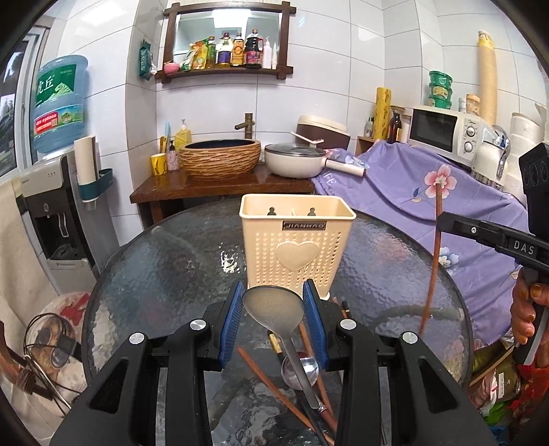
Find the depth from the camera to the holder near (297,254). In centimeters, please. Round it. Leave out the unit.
27
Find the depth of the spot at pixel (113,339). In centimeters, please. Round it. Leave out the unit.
22
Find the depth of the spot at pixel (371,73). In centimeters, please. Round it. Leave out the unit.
103
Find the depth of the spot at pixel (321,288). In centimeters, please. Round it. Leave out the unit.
31
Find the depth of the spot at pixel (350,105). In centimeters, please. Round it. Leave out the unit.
114
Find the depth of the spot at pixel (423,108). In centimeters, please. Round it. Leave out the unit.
75
